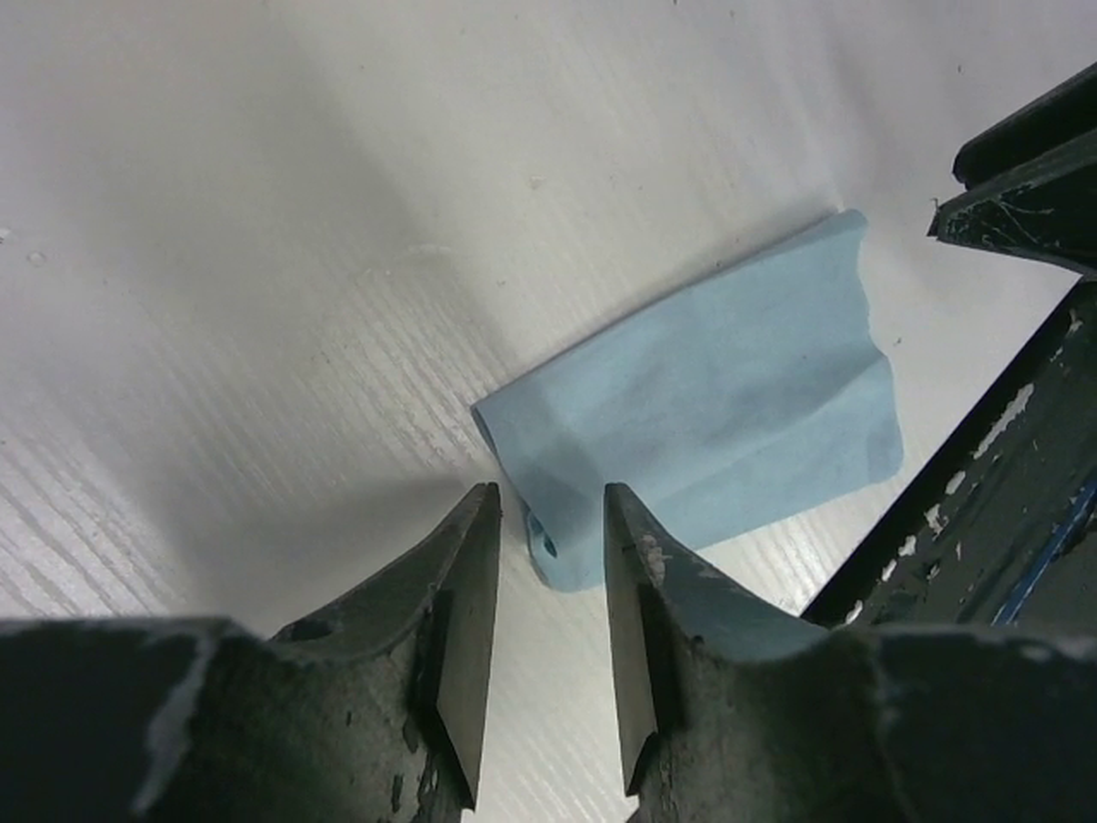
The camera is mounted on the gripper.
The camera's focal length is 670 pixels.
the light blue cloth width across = 2.9 inches
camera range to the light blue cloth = 7.6 inches
